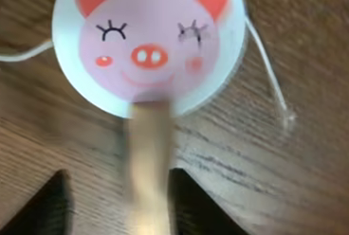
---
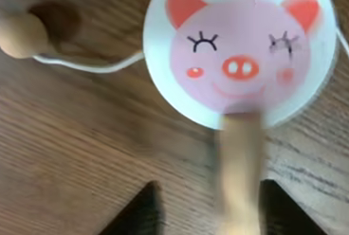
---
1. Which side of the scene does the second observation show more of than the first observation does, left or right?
left
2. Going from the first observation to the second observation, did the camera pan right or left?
left
